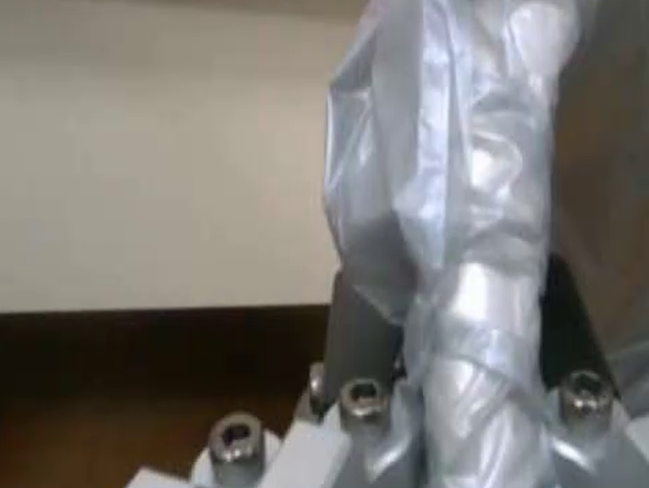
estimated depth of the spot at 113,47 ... 0.322m
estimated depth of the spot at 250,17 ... 0.322m
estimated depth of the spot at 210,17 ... 0.319m
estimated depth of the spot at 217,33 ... 0.324m
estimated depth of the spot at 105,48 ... 0.323m
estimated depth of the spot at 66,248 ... 0.357m
